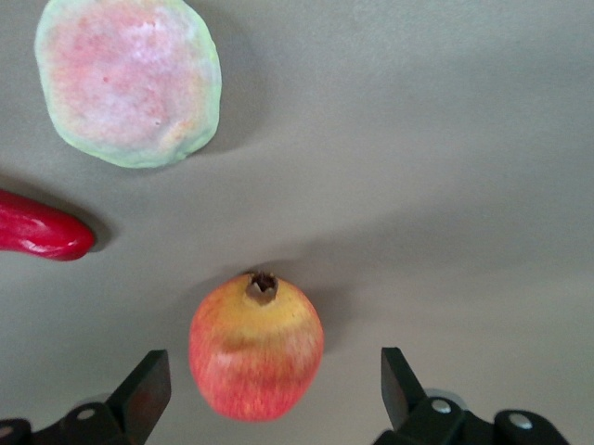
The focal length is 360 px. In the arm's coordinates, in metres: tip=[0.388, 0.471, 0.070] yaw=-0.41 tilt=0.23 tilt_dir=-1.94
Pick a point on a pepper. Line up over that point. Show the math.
Pepper: at (35, 229)
Where the gripper would land: (276, 333)
Offset right in the picture ≈ -0.128 m
Offset up in the picture ≈ 0.047 m
Picture right, in the arm's axes = (cos(yaw), sin(yaw)) = (cos(-0.41), sin(-0.41)) = (0.917, -0.399)
Picture up, in the arm's axes = (-sin(yaw), cos(yaw)) = (0.399, 0.917)
Move = offset right × picture right + offset up × picture up = -0.128 × (0.917, -0.399) + 0.047 × (0.399, 0.917) = (-0.099, 0.094) m
New position = tip + move = (0.388, 0.471) + (-0.099, 0.094) = (0.289, 0.565) m
Length of the move = √((-0.099)² + 0.094²) = 0.137 m
Already lined up (within 0.02 m)? 0.137 ≥ 0.02, so no
